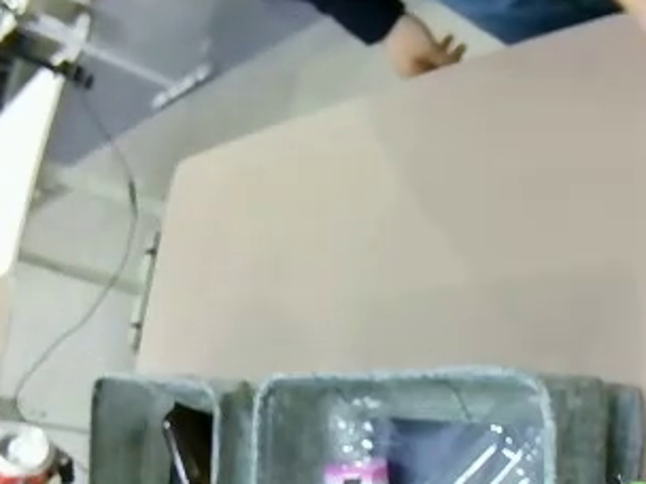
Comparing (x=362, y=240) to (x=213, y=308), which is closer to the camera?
(x=362, y=240)

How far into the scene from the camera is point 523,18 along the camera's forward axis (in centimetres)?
78.3

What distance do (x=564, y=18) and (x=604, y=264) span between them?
0.360 metres

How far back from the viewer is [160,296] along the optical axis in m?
1.065

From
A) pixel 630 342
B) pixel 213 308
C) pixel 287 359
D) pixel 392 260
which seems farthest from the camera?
pixel 213 308

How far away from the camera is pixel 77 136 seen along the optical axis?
4145 millimetres

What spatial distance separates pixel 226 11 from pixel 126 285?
1301mm

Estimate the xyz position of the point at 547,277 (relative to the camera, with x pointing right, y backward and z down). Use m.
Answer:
(0.168, -0.566, 0.024)

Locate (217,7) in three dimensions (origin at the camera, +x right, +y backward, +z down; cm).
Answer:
(-46.6, -330.2, -103.9)

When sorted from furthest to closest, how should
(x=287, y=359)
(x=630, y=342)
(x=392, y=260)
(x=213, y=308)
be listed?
1. (x=213, y=308)
2. (x=287, y=359)
3. (x=392, y=260)
4. (x=630, y=342)

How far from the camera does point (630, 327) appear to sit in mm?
498

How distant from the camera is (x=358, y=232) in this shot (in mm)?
757

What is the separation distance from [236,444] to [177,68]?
2957mm

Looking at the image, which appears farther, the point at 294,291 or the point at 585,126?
the point at 294,291

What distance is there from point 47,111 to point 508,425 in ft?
5.095

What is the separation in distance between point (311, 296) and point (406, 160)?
0.171 metres

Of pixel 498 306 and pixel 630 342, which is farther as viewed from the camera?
pixel 498 306

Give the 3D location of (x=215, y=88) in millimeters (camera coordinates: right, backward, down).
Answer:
(-432, -3069, -624)

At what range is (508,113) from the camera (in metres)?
0.644

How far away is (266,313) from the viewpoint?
84.4 centimetres

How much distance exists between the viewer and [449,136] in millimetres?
695

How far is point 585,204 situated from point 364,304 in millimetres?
243

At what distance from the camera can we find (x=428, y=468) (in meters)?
0.594
